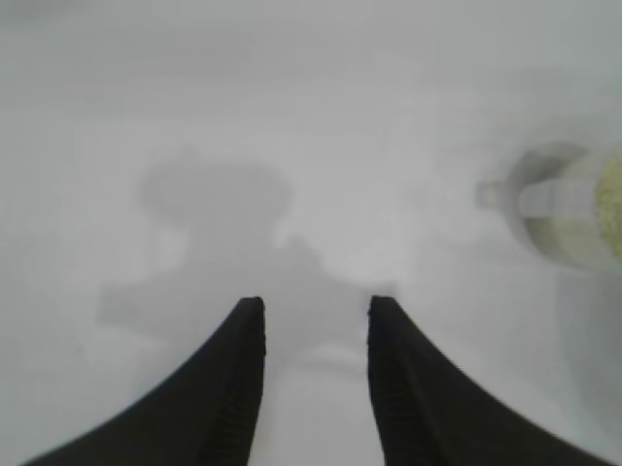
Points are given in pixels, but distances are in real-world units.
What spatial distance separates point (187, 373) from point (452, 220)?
0.241 meters

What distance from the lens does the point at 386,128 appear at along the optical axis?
303 mm

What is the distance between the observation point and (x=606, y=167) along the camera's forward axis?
0.839 ft

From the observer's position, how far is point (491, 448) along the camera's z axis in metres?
0.064

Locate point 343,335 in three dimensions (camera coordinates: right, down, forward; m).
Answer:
(0.015, 0.068, 0.296)

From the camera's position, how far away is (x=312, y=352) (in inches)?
11.62

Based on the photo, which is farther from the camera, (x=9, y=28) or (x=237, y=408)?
(x=9, y=28)

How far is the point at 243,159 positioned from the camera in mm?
300

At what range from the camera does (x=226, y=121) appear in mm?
301

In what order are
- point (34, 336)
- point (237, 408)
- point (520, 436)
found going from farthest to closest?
point (34, 336), point (237, 408), point (520, 436)

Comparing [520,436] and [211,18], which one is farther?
[211,18]

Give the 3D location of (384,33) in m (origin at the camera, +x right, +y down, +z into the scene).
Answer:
(0.041, -0.113, 0.305)

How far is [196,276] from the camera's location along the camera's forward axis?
0.296 m

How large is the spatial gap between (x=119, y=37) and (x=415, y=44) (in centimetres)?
17.8

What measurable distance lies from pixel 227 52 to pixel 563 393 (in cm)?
28.4

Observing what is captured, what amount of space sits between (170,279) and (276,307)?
64 millimetres

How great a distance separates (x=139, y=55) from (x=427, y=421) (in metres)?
0.290

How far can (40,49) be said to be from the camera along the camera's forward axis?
30.1 centimetres

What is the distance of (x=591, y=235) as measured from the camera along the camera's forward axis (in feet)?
0.815

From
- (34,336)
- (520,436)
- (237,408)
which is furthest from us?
(34,336)

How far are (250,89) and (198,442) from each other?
0.858ft

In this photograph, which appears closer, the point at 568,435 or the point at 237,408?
the point at 237,408

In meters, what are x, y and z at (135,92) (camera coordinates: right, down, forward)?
(-0.108, -0.076, 0.301)
